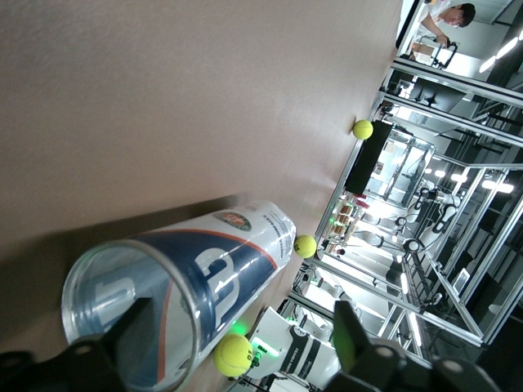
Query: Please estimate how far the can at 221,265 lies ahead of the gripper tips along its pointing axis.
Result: 0.7 cm
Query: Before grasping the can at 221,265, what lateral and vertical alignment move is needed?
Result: 1.3 cm to the left and 2.6 cm up
